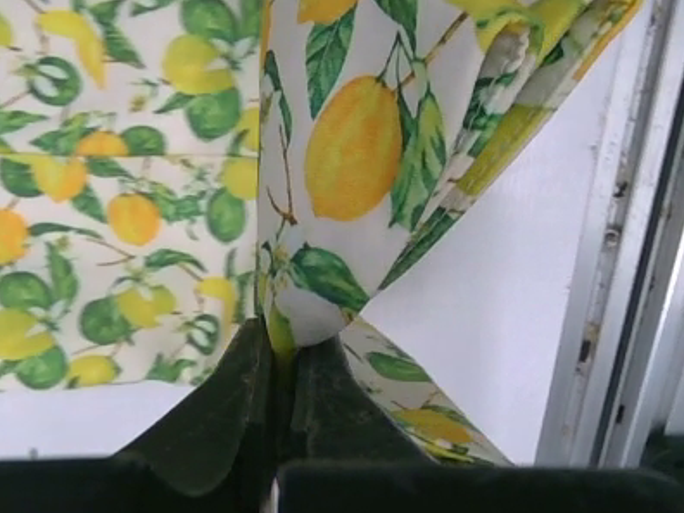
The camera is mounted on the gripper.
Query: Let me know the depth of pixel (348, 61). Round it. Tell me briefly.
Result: In this image, the depth of pixel (348, 61) is roughly 12 cm.
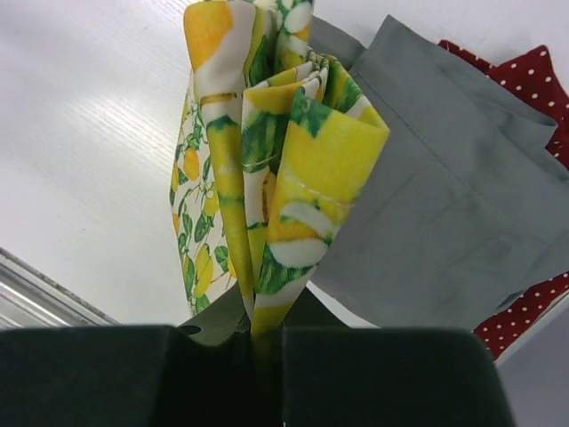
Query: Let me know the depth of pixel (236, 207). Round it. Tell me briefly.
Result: In this image, the depth of pixel (236, 207) is roughly 8 cm.
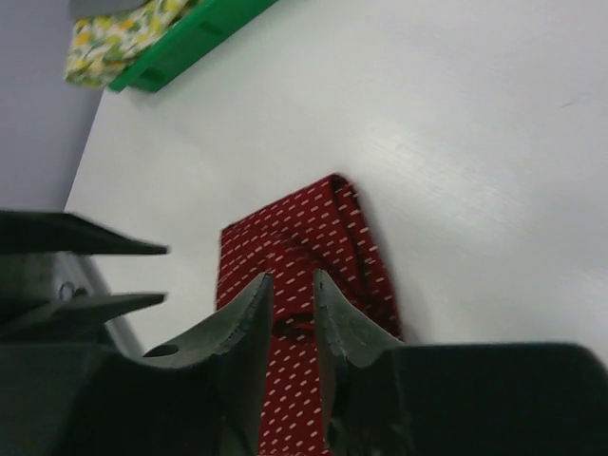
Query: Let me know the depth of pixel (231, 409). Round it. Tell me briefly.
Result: In this image, the depth of pixel (231, 409) is roughly 8 cm.
